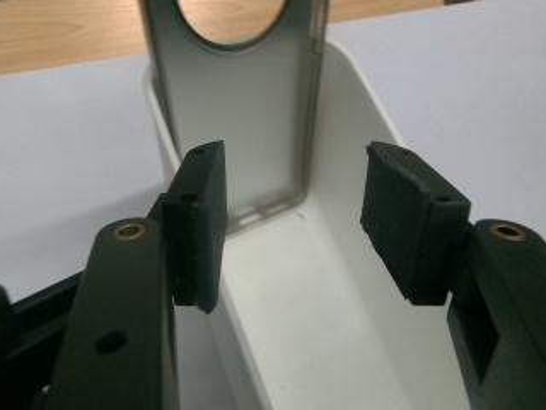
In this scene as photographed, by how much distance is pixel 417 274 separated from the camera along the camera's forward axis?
0.088 metres

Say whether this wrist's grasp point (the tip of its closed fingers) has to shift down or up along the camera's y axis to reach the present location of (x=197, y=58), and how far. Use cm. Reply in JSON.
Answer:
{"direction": "up", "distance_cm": 5.7}

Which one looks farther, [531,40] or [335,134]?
[531,40]

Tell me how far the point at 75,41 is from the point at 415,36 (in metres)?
0.297

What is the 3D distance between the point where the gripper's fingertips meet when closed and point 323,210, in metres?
0.131

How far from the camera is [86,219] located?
21.4 centimetres

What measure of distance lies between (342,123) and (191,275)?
0.133 metres

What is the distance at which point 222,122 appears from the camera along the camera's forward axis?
0.184 metres

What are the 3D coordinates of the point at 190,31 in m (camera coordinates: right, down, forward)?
(-0.033, -0.068, 0.146)

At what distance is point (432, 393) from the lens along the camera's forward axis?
18.6 centimetres

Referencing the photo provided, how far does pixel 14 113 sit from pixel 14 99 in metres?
0.011

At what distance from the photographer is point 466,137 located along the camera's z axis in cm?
30.3

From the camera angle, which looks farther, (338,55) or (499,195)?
(499,195)

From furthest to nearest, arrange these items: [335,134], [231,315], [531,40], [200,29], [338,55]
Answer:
[531,40], [200,29], [335,134], [338,55], [231,315]

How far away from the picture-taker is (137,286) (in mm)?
64

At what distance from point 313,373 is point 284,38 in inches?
6.78

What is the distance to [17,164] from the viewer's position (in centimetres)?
22.0

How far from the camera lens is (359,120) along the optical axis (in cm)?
17.9

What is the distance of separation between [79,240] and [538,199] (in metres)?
0.330

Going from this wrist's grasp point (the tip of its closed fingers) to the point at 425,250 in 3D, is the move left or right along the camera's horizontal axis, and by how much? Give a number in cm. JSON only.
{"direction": "right", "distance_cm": 3.1}

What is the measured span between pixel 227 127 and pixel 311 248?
9.2 cm

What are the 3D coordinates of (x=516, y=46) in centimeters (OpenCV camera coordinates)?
(24.7, -16.0, 37.3)

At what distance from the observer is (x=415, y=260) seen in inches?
3.44

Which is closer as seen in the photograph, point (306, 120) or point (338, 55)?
point (338, 55)

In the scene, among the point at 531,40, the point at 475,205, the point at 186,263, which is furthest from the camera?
the point at 531,40

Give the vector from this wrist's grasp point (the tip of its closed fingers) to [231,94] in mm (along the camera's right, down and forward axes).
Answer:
(-25, -48, 69)

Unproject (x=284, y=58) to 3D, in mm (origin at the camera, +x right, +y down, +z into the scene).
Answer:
(5, -71, 180)
